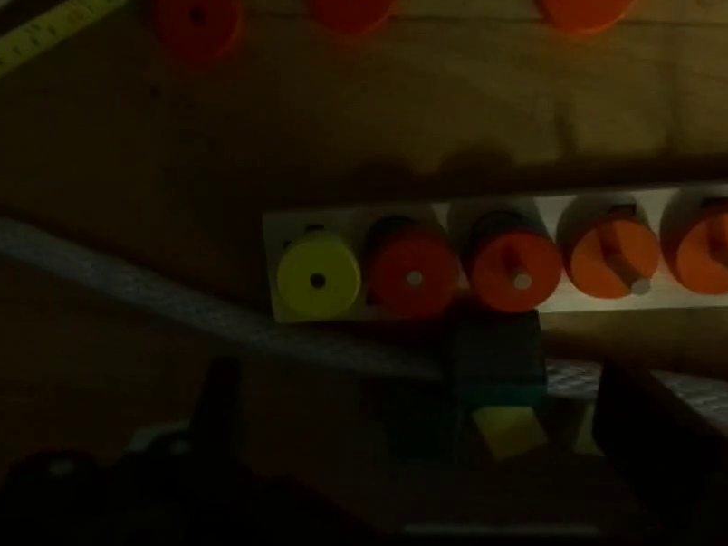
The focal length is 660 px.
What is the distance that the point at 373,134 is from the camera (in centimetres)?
29.7

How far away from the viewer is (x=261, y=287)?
31.9 centimetres

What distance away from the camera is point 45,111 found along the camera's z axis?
0.984 ft

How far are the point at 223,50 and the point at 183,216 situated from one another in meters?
0.08

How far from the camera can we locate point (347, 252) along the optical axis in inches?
11.13

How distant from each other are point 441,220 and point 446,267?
0.03 meters

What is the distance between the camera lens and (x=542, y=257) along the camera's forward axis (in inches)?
10.92

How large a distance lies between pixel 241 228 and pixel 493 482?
0.18 m

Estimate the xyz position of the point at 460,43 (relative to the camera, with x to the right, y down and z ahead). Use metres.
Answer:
(0.039, -0.096, 0.285)

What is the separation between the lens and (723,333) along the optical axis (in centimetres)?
32.0

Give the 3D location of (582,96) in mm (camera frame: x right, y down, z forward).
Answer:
(90, -73, 289)

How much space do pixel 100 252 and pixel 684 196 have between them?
26.1 centimetres

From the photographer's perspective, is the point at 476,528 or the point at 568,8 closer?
the point at 568,8

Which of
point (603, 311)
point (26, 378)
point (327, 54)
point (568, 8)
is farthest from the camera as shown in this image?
point (26, 378)

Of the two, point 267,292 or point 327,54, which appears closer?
point 327,54

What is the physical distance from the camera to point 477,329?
30.2 cm

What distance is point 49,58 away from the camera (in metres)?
0.29

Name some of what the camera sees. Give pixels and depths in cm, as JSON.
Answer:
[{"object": "dark green block", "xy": [495, 362], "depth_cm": 29.1}, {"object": "pale peg board", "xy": [629, 301], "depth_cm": 30.6}]
